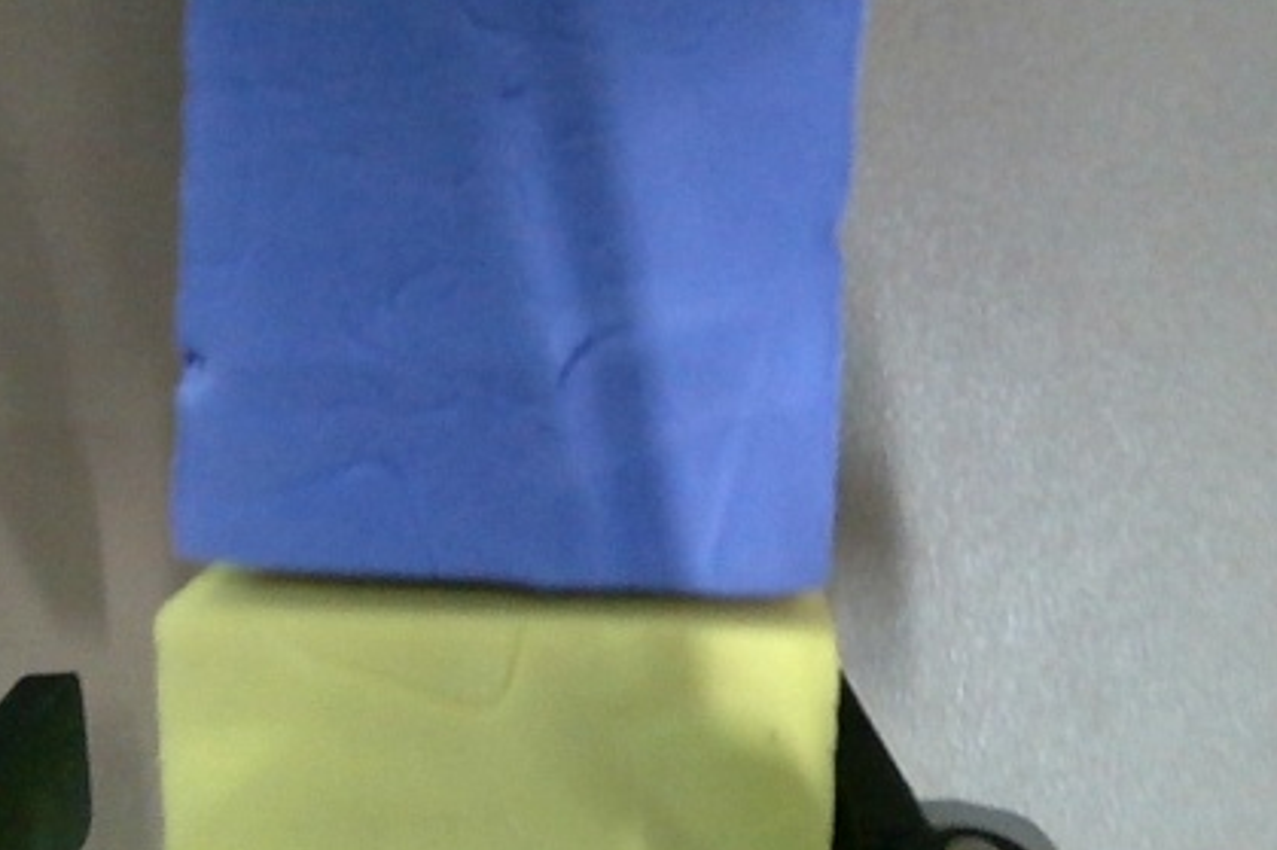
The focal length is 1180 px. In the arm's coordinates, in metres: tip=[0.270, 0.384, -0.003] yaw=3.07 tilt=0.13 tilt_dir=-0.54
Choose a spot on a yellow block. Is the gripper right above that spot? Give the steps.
Yellow block: at (428, 784)
Spot straight below the gripper: (435, 683)
Offset right in the image ≈ 0.010 m
Offset up in the image ≈ 0.016 m, ignoring height (the point only appears below the landing spot because of the viewpoint)
Image right, in the arm's axes = (cos(yaw), sin(yaw)) = (cos(3.07), sin(3.07)) = (-0.997, 0.072)
Image up, in the arm's axes = (-sin(yaw), cos(yaw)) = (-0.072, -0.997)
Move = offset right × image right + offset up × image up = 0.010 × (-0.997, 0.072) + 0.016 × (-0.072, -0.997) = (-0.011, -0.015) m
New position = tip + move = (0.270, 0.384) + (-0.011, -0.015) = (0.259, 0.369) m
Length of the move = √((-0.011)² + (-0.015)²) = 0.019 m
Lined up (within 0.02 m)? 0.019 < 0.02, so yes
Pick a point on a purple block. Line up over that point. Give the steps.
Purple block: at (516, 190)
Spot straight below the gripper: (435, 683)
Offset right in the image ≈ 0.018 m
Offset up in the image ≈ 0.068 m
Image right, in the arm's axes = (cos(yaw), sin(yaw)) = (cos(3.07), sin(3.07)) = (-0.997, 0.072)
Image up, in the arm's axes = (-sin(yaw), cos(yaw)) = (-0.072, -0.997)
Move = offset right × image right + offset up × image up = 0.018 × (-0.997, 0.072) + 0.068 × (-0.072, -0.997) = (-0.023, -0.067) m
New position = tip + move = (0.270, 0.384) + (-0.023, -0.067) = (0.247, 0.317) m
Length of the move = √((-0.023)² + (-0.067)²) = 0.071 m
Lined up before moving (within 0.02 m)? 0.071 ≥ 0.02, so no
